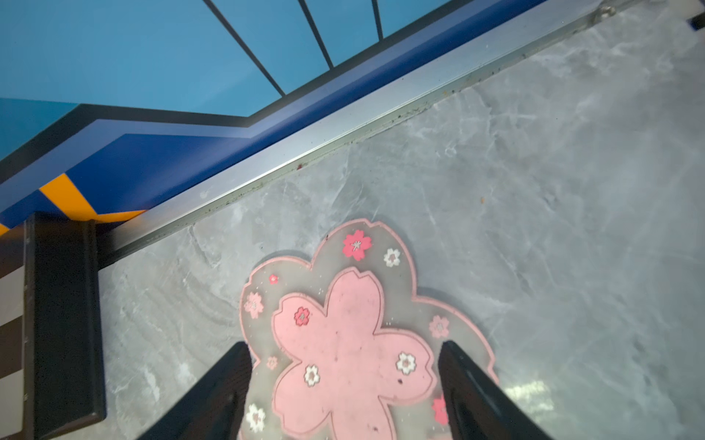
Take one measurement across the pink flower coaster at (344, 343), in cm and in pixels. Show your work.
Real span ≈ 14.6 cm
Edges: (241, 329), (479, 329)
Span in pixels = 479 − 241 = 238 px
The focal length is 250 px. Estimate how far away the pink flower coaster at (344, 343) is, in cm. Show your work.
Distance = focal length × real span / span in pixels = 250 × 14.6 / 238 = 15.3 cm
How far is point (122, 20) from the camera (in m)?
0.108
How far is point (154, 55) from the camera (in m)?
0.124
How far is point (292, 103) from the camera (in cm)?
18.1
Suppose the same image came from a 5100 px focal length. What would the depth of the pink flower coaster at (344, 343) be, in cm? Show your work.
Distance = focal length × real span / span in pixels = 5100 × 14.6 / 238 = 312.9 cm
